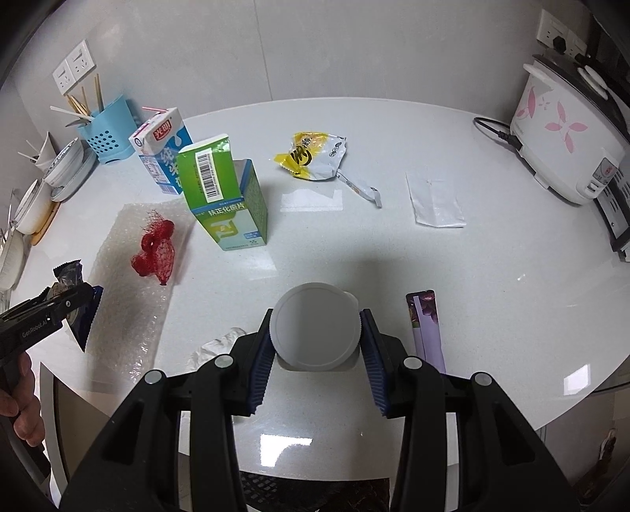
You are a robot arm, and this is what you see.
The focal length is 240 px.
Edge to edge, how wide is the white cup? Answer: 3.5 centimeters
